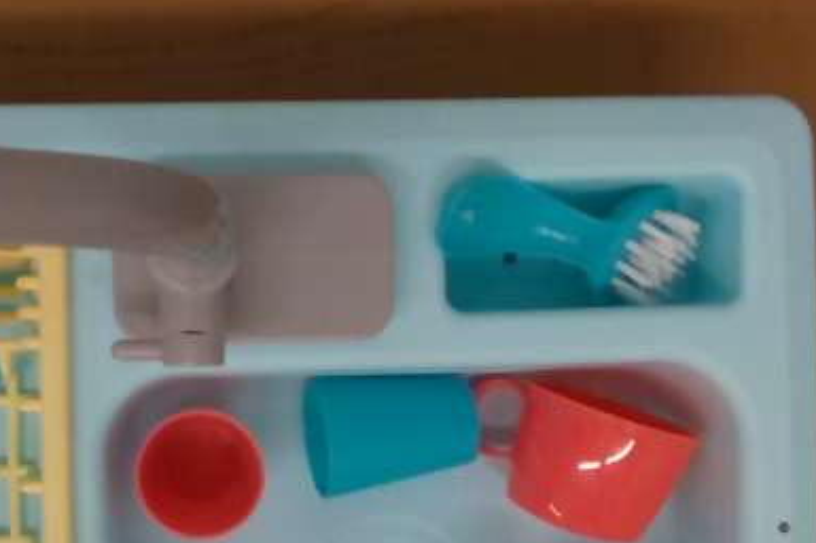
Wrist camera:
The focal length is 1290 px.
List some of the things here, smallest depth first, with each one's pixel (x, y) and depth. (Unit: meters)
1. teal scrub brush: [639, 253]; 0.408 m
2. red cup: [583, 463]; 0.417 m
3. teal cup: [359, 431]; 0.423 m
4. red cup: [200, 474]; 0.459 m

